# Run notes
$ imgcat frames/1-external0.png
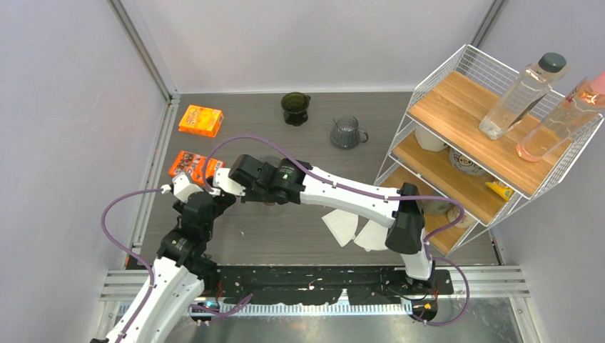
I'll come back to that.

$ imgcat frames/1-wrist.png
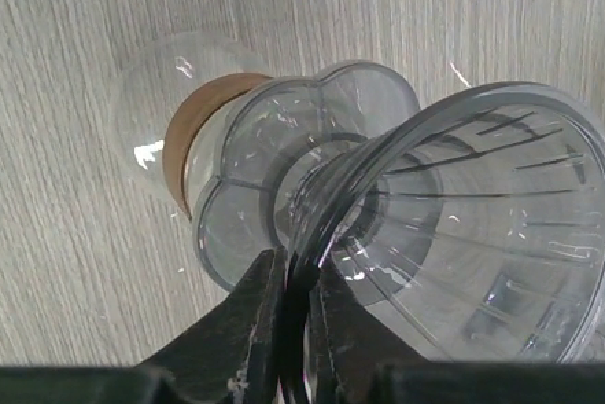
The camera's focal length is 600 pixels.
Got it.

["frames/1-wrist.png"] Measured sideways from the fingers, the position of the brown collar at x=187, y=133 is 43mm to the left.
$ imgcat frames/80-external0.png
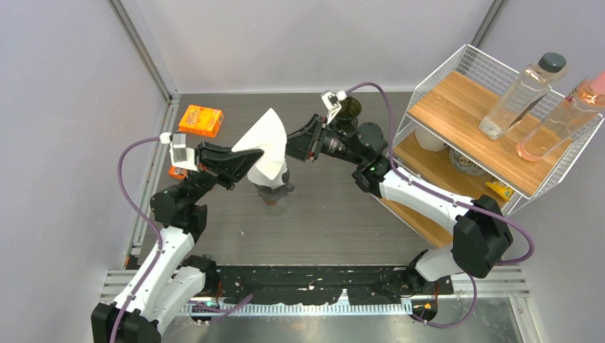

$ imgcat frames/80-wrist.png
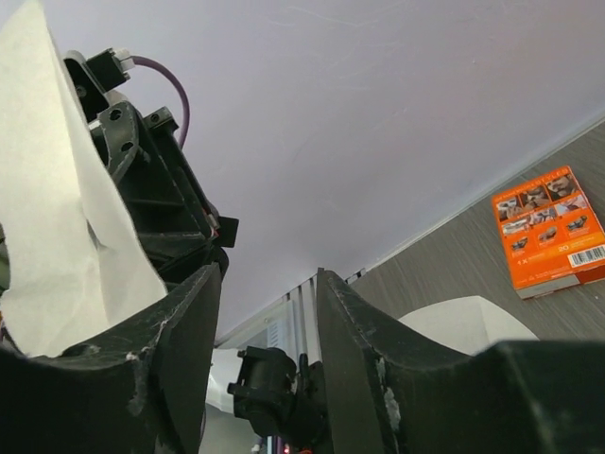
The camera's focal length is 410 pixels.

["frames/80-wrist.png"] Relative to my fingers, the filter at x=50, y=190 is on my left.
